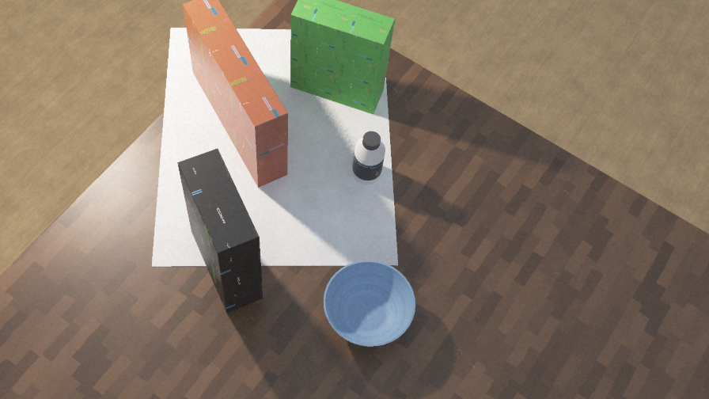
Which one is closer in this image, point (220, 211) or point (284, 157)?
point (220, 211)

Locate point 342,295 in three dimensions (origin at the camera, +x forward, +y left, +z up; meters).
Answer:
(1.448, 0.020, -0.156)

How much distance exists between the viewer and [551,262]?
151.8 cm

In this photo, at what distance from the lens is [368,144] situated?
4.843 ft

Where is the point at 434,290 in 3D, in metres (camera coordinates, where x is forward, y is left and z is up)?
(1.478, -0.132, -0.150)

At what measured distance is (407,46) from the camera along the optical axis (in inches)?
109.51

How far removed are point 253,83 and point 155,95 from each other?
4.228ft

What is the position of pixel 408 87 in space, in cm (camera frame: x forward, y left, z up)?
(167.4, -10.2, 21.0)

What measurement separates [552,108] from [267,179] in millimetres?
1407

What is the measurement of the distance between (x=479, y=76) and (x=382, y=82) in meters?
1.193

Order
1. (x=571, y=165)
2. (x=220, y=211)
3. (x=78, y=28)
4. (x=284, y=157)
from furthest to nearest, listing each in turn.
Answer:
(x=78, y=28) → (x=571, y=165) → (x=284, y=157) → (x=220, y=211)

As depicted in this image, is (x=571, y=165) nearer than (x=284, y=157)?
No

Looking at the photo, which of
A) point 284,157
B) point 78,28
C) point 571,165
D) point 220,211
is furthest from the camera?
point 78,28

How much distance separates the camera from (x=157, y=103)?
2617 mm

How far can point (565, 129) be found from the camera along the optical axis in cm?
267.1

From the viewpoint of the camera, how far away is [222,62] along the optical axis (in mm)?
1435

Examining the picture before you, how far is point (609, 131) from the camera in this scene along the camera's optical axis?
2.679 m

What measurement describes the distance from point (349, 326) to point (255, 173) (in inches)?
12.02

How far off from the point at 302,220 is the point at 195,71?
1.146 feet

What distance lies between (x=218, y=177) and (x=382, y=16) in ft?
1.363

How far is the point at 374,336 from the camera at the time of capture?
142.5 cm

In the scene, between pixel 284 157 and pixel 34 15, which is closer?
pixel 284 157

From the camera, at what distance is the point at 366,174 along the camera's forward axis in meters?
1.534
